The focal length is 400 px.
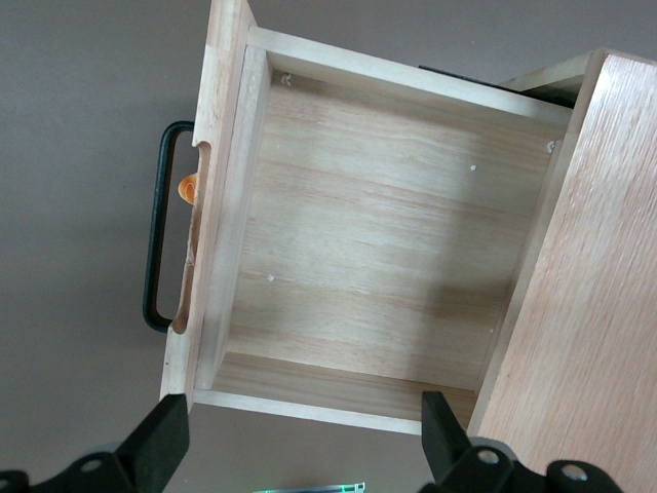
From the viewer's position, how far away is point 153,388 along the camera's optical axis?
62.7cm

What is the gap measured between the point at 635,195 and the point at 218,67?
274mm

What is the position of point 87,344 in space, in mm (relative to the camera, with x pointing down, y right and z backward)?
(141, -372, -603)

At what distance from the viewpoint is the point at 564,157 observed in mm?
252

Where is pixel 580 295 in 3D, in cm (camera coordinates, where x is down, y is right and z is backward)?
(2.9, 16.9, -26.8)

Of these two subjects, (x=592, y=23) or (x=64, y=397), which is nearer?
(x=592, y=23)

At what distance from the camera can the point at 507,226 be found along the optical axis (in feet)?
1.24

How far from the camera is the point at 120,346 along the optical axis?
1.990 ft

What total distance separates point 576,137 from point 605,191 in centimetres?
4.0

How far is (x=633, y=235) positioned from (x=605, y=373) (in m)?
0.10

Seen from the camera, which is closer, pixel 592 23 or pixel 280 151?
pixel 280 151

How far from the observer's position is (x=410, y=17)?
0.52m

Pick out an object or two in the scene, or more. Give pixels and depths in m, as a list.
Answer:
- handle [157,227]: 0.304 m
- drawer [370,236]: 0.371 m
- casing [585,289]: 0.267 m

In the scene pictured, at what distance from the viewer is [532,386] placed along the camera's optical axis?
0.28 meters

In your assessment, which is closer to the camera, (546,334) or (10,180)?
(546,334)

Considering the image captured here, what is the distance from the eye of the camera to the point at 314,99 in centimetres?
33.6

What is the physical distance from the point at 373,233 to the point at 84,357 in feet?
1.68

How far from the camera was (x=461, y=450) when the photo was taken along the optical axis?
111mm
